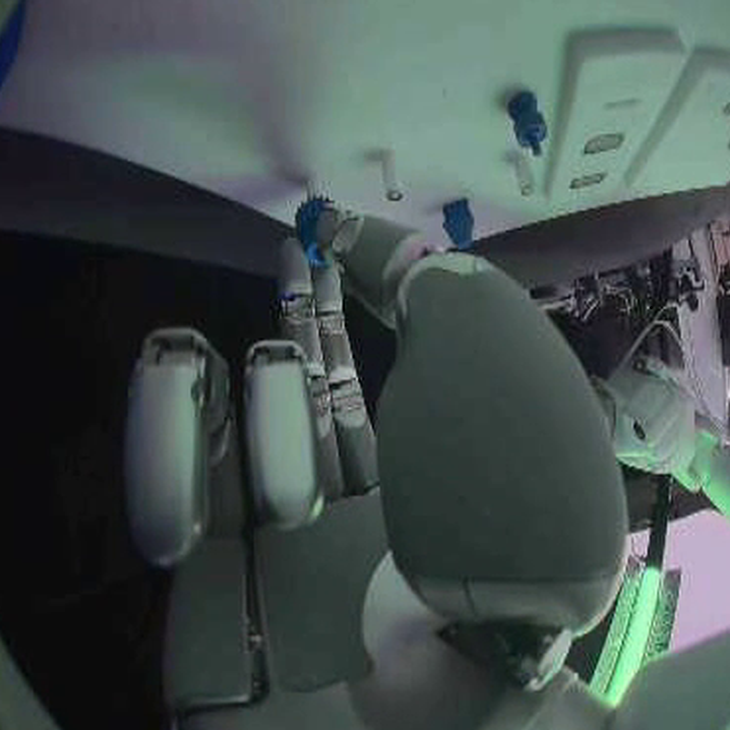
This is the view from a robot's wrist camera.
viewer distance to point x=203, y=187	11 centimetres
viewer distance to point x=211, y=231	15 centimetres
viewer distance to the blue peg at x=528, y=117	8 centimetres
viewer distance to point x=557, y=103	7 centimetres
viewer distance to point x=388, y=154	11 centimetres
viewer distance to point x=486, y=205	17 centimetres
